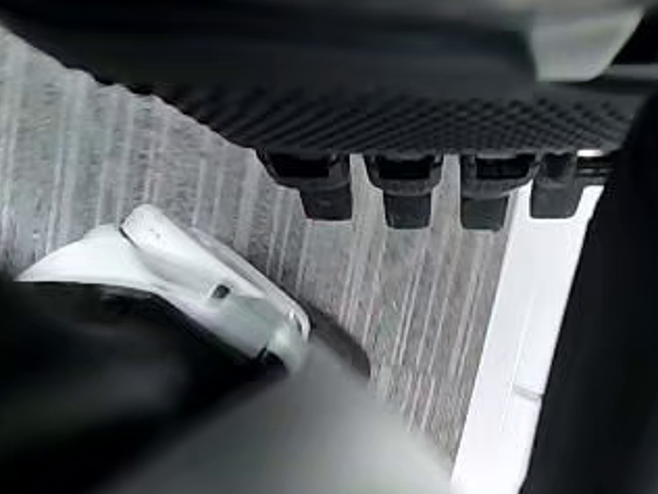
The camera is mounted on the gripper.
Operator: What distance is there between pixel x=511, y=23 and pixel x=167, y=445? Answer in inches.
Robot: approx. 2.3 inches
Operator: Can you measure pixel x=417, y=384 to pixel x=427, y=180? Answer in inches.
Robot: approx. 22.8 inches
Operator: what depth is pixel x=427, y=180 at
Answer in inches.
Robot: approx. 4.6 inches
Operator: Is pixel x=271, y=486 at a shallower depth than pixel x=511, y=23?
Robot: no
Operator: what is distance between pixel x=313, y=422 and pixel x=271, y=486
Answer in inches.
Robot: approx. 0.4 inches
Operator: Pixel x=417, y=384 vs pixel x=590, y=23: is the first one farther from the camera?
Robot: yes
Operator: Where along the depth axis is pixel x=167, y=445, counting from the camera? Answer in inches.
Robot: approx. 3.0 inches
